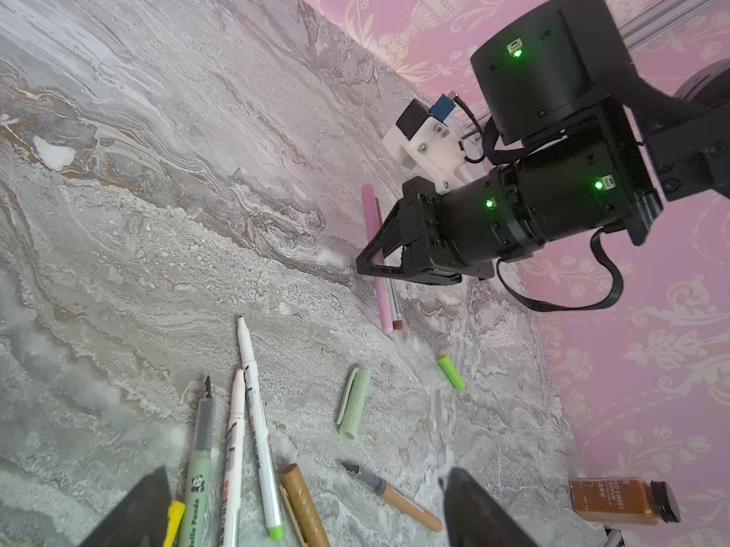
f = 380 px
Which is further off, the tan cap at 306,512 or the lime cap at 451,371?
lime cap
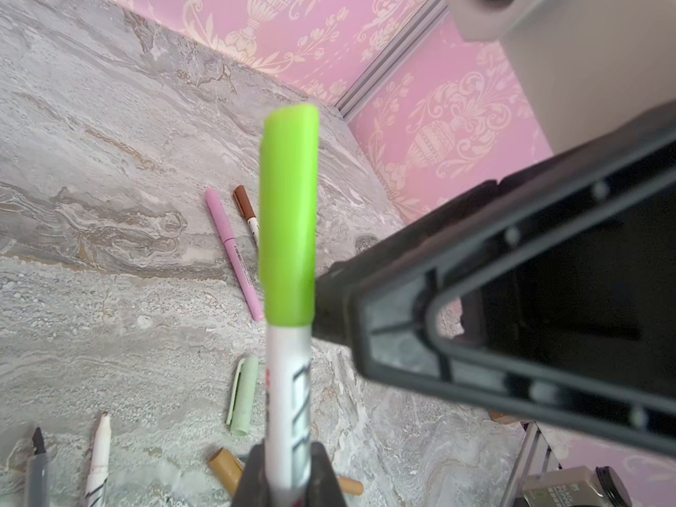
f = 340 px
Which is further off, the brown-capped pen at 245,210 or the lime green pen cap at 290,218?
brown-capped pen
